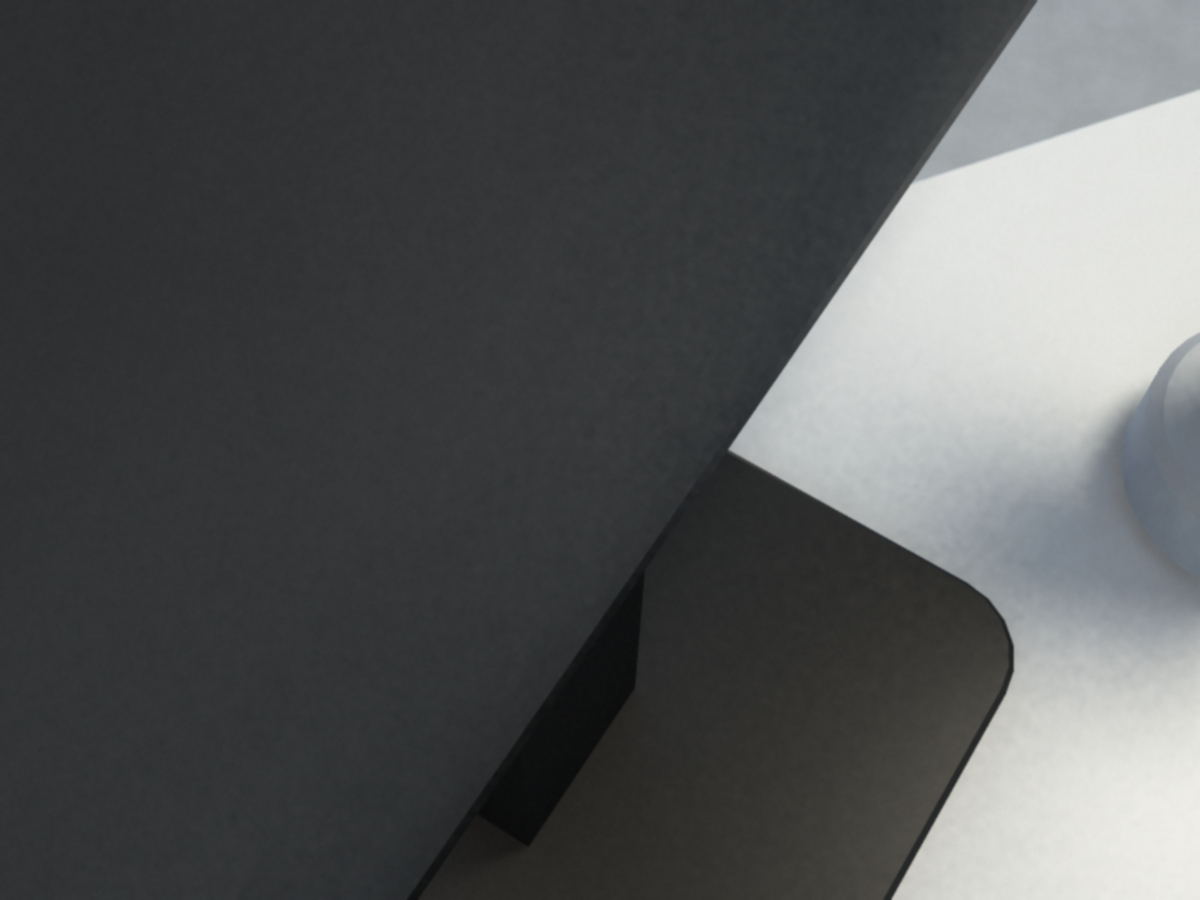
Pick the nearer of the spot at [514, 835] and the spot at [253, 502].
The spot at [253, 502], by the look of it.
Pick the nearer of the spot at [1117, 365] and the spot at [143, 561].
The spot at [143, 561], by the look of it.
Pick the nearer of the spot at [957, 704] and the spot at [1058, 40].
The spot at [957, 704], by the look of it.
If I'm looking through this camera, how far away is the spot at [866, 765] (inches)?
Its depth is about 19.2 inches.
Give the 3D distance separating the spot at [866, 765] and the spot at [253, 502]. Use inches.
It's about 13.3 inches.
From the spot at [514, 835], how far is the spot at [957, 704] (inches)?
They're about 5.2 inches apart.
